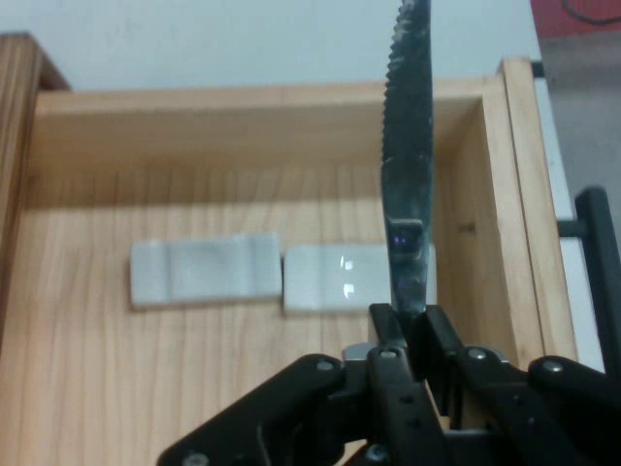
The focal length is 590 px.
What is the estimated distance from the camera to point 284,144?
403mm

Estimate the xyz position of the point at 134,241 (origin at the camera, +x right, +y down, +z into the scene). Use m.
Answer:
(-0.127, 0.006, 0.422)

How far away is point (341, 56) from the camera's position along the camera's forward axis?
49.3 cm

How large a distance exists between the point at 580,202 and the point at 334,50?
231mm

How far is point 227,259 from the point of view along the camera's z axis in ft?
1.301

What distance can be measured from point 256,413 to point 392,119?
91 millimetres

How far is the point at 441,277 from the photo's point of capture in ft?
1.335

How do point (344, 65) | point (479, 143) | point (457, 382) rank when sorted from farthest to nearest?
point (344, 65) → point (479, 143) → point (457, 382)

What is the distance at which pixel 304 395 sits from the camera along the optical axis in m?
0.122

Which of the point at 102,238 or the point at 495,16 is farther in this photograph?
the point at 495,16

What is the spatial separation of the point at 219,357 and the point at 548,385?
294mm

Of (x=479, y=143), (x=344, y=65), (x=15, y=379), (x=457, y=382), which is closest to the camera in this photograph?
(x=457, y=382)

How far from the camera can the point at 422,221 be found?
170mm

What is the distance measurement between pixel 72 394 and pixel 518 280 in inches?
11.43

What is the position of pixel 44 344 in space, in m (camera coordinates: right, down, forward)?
(-0.181, 0.076, 0.401)

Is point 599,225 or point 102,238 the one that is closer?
point 599,225

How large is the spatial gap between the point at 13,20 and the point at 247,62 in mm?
213

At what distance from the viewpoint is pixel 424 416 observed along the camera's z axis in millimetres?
106

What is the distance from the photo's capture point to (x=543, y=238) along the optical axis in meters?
0.323

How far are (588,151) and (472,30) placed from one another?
3.254ft

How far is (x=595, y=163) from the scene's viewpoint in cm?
134.6

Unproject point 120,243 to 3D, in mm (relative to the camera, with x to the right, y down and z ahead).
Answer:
(-136, 8, 422)
